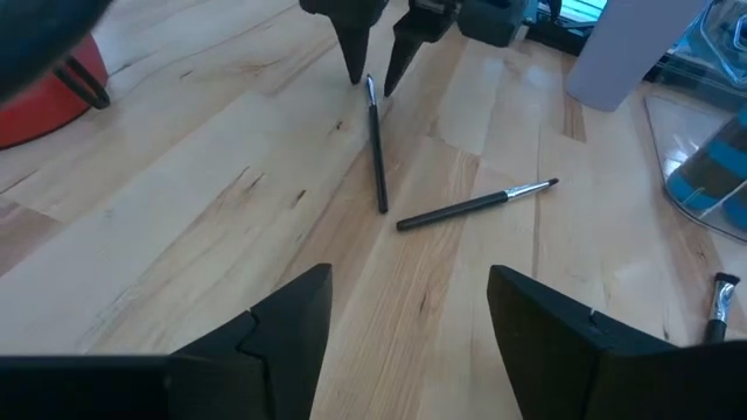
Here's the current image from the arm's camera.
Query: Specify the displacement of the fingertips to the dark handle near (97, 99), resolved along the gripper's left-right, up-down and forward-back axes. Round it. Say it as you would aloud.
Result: Left: seventeen centimetres, up: four centimetres, forward: thirteen centimetres
